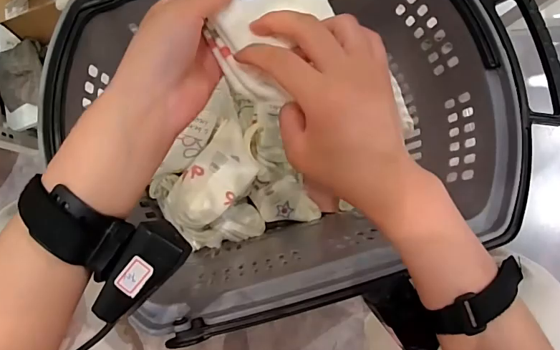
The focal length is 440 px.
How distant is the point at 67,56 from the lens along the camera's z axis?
39.7 centimetres

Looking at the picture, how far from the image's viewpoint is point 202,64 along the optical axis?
0.941ft

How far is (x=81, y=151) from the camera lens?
0.739ft

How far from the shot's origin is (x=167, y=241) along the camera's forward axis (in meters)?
0.238

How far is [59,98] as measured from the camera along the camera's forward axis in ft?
1.286

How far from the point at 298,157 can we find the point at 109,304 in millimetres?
145

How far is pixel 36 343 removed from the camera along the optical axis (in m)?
0.223

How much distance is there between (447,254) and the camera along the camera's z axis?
255 mm

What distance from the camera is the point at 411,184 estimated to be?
0.259 m

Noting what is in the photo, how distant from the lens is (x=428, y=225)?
0.844ft

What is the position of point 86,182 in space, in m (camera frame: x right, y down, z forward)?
(-0.105, 0.003, 0.225)

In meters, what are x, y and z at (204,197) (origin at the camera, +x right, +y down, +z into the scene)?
(-0.101, 0.030, 0.587)

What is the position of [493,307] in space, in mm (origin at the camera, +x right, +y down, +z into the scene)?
(136, 82, 247)
